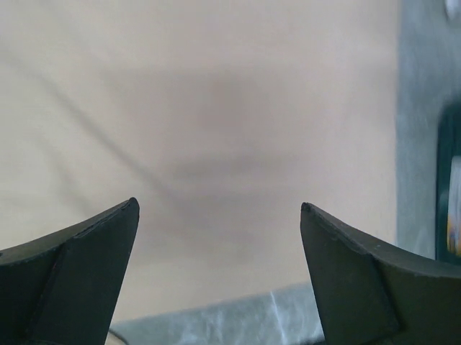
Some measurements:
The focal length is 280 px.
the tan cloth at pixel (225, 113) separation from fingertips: 17 cm
